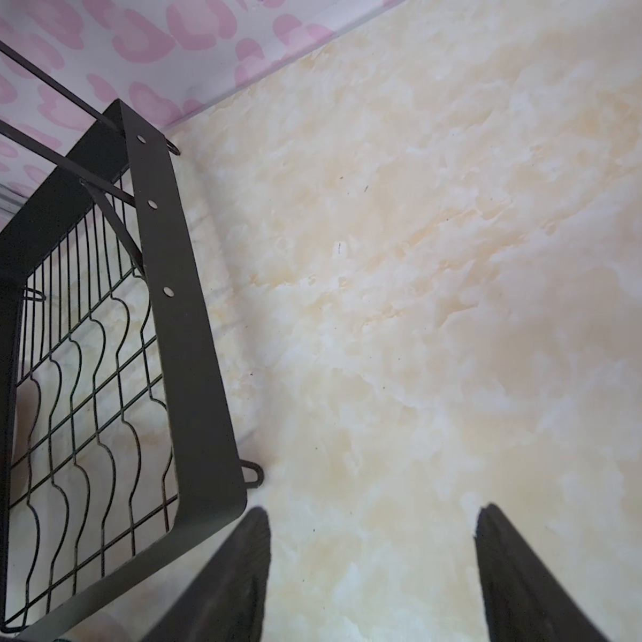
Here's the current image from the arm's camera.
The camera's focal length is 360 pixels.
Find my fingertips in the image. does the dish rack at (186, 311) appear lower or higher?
In the image, the dish rack at (186, 311) appears higher than the fingertips.
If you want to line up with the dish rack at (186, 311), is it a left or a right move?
Left, as far as I can tell.
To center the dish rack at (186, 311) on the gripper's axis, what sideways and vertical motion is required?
You'd move 13.7 centimeters left and 2.4 centimeters down.
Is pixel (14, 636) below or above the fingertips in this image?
In the image, pixel (14, 636) is below the fingertips.
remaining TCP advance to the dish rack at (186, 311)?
About 18.0 centimeters.
